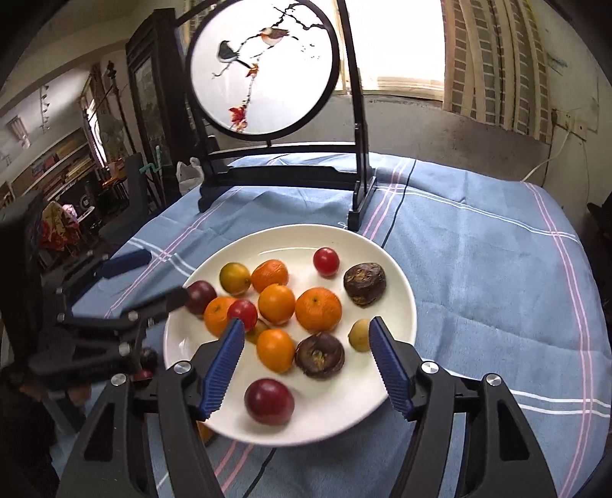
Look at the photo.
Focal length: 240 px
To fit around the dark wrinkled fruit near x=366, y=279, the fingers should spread 4.3 cm.
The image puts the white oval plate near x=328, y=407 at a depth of 16.1 cm.
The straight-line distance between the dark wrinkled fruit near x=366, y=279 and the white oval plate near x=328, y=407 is 12.4 cm.
